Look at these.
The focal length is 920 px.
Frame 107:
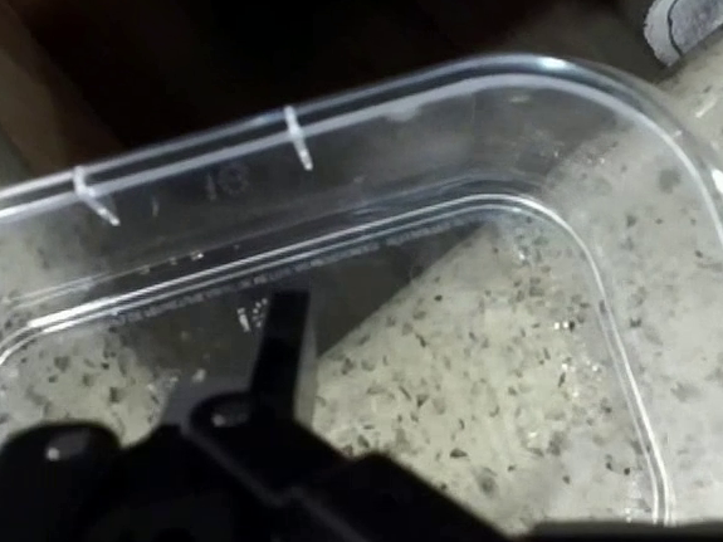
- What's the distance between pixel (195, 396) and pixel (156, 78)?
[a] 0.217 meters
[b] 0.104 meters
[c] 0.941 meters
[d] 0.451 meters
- [c] 0.941 meters
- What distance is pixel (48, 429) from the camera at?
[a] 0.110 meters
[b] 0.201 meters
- [a] 0.110 meters
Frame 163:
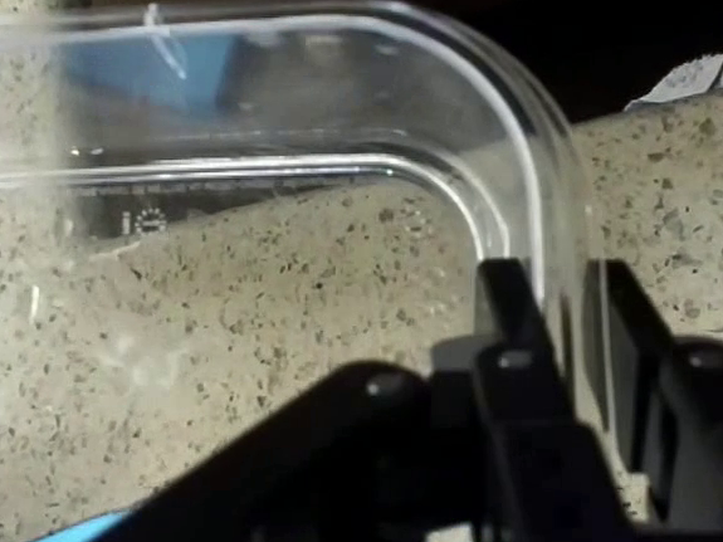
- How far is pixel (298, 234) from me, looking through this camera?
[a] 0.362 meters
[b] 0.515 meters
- [a] 0.362 meters
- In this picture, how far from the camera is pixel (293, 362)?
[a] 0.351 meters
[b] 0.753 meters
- [a] 0.351 meters
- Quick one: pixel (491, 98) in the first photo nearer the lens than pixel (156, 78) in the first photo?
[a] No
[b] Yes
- [b] Yes
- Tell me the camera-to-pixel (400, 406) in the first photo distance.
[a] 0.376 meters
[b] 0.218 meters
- [b] 0.218 meters
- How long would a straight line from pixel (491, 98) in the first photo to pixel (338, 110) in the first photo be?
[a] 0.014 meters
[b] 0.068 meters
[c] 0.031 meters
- [c] 0.031 meters
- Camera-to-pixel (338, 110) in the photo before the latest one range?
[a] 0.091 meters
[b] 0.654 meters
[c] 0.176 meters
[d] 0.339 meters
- [c] 0.176 meters
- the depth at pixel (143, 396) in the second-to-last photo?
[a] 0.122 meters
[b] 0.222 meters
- [b] 0.222 meters
